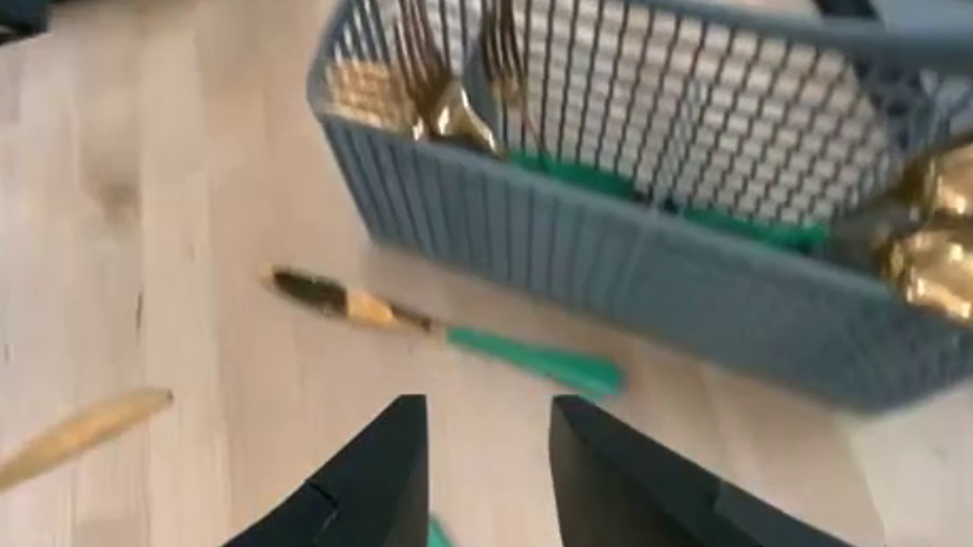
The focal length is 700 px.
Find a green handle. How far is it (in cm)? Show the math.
Location: (588, 372)
Endpoints: (460, 347), (621, 383)
Size in the image = sqrt((621 - 460)^2 + (383 - 347)^2) = 165 px
Actual size ≈ 9.3 cm
Depth = focal length * actual size / size in the image = 700 * 9.3 / 165 = 39.5 cm
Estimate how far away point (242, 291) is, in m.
0.436
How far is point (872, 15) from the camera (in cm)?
44.4
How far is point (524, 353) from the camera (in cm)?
39.5
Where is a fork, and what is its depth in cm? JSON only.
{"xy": [437, 94], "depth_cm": 30.6}
